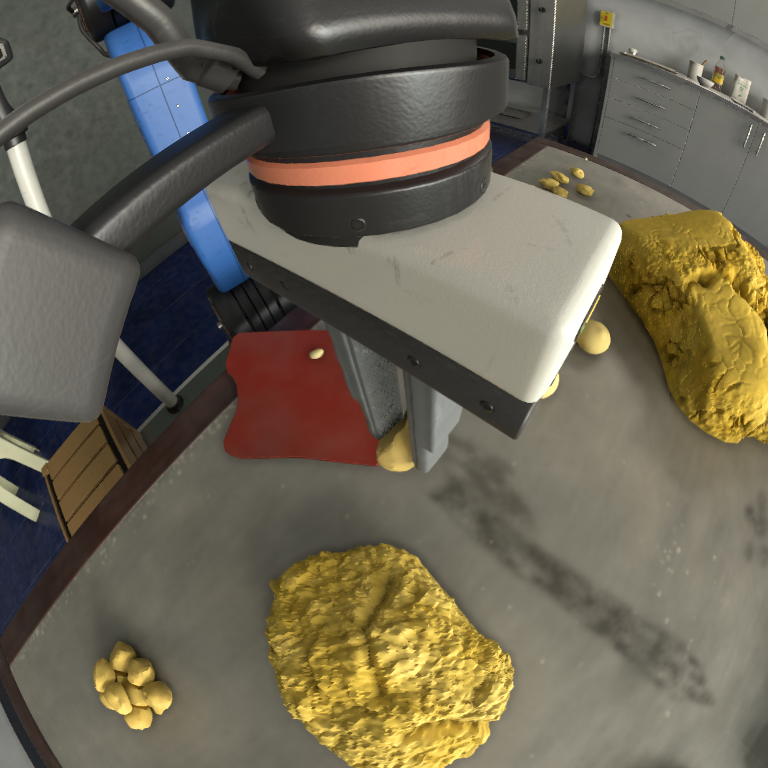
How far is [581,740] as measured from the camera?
14.2 centimetres

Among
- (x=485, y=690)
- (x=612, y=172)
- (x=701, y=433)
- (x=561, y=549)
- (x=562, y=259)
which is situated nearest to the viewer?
(x=562, y=259)

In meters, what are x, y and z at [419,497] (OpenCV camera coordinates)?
(0.026, 0.084, 0.261)

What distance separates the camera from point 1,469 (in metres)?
1.167

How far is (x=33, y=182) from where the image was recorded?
349 millimetres

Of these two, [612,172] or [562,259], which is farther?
[612,172]

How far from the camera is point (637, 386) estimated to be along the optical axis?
28.8cm

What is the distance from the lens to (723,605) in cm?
16.8

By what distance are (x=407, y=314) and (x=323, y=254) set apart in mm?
28

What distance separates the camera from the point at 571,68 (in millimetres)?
1642

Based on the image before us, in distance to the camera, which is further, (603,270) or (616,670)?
(616,670)

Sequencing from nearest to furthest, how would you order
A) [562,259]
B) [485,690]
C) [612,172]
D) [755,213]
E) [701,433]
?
[562,259]
[485,690]
[701,433]
[612,172]
[755,213]

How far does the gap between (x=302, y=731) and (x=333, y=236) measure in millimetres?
298

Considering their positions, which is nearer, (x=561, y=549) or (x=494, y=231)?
(x=494, y=231)

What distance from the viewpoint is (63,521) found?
573mm

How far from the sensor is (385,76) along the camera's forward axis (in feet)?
0.138

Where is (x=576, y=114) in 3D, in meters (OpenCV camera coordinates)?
(1.572, -2.201, 2.111)

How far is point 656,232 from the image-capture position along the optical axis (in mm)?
292

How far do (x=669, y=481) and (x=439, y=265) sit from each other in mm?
307

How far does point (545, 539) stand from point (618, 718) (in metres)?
0.167

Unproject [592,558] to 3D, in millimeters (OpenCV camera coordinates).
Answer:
(155, 130, 219)

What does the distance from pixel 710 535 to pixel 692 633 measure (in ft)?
0.282

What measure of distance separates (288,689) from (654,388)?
38.2cm
